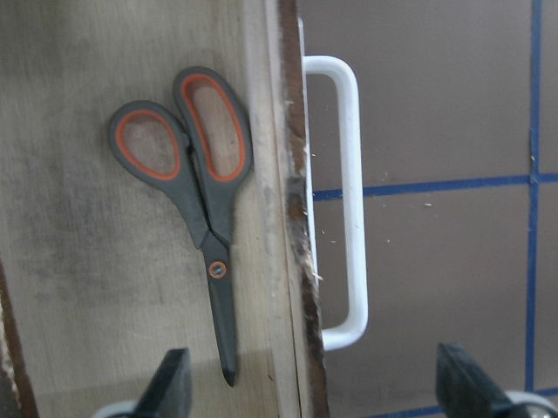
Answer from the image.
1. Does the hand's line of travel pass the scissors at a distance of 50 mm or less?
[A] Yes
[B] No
[B] No
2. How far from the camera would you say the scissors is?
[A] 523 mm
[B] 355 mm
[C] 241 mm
[C] 241 mm
